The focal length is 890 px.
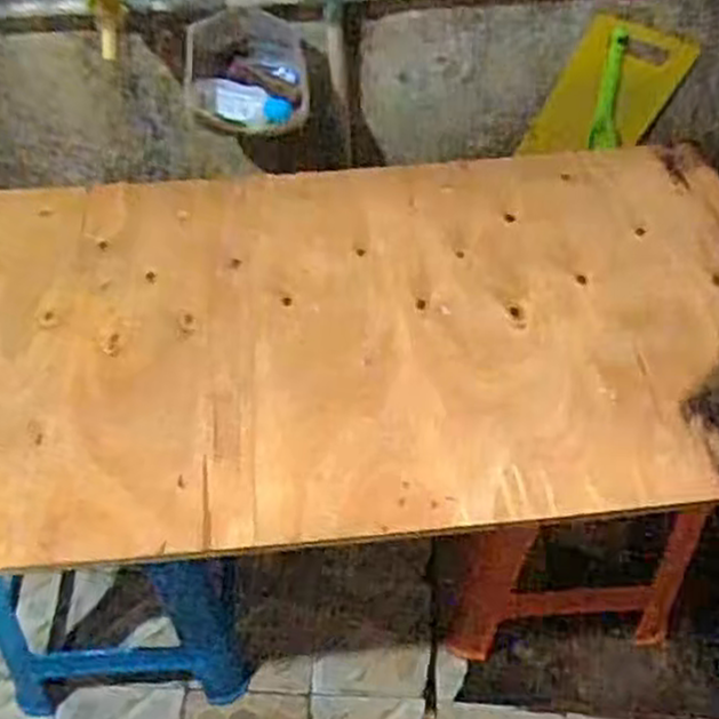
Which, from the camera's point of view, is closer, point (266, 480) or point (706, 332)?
point (266, 480)

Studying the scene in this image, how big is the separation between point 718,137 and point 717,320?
22.38 inches

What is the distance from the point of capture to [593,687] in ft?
4.805

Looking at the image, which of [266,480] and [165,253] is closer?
[266,480]

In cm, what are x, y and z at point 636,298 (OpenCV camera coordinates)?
(33.3, -7.3, 107.9)

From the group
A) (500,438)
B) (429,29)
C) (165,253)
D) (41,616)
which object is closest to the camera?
(500,438)

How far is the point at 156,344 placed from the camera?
1.010 meters

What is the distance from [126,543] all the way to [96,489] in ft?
0.231

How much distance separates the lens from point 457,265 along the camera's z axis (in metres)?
1.104

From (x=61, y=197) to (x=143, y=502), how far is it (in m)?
0.482

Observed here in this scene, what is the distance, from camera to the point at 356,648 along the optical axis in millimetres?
1466

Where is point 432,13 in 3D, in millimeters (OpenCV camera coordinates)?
(98, -468, 1204)

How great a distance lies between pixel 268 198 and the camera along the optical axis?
1.155m

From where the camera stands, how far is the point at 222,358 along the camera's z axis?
991 mm

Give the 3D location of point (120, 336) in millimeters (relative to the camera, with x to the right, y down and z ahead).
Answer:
(-273, -26, 1005)

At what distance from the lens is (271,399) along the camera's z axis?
958mm

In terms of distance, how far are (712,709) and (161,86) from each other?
50.62 inches

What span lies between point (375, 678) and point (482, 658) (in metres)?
0.187

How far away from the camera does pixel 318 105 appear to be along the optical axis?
1.321m

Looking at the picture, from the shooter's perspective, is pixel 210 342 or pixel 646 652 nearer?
pixel 210 342

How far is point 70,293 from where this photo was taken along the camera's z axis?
1.039 metres

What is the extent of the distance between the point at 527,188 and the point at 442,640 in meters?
0.770

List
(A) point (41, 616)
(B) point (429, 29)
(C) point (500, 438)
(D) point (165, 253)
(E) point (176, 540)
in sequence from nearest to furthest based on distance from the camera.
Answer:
1. (E) point (176, 540)
2. (C) point (500, 438)
3. (D) point (165, 253)
4. (B) point (429, 29)
5. (A) point (41, 616)
